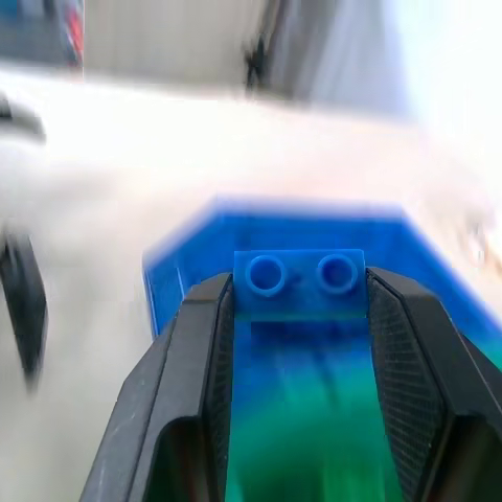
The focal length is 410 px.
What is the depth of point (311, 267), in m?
0.099
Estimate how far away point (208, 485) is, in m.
0.065
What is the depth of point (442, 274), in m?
0.276
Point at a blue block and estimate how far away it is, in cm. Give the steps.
Position in the image: (298, 275)
Endpoints: (299, 249), (301, 320)
Size in pixels = √((301 − 299)² + (320 − 249)²) = 71 px
Physical size ≈ 1.7 cm
Depth = focal length × physical size / size in pixels = 410 × 1.7 / 71 = 9.8 cm
